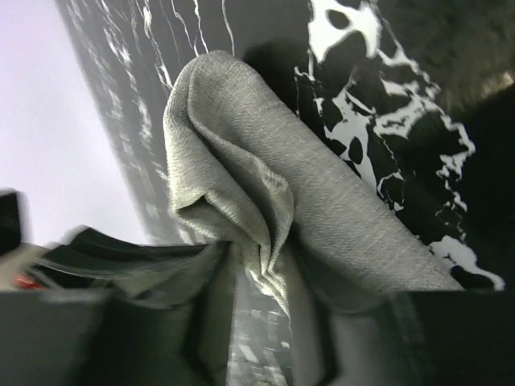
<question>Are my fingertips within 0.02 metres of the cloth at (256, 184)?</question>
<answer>no</answer>
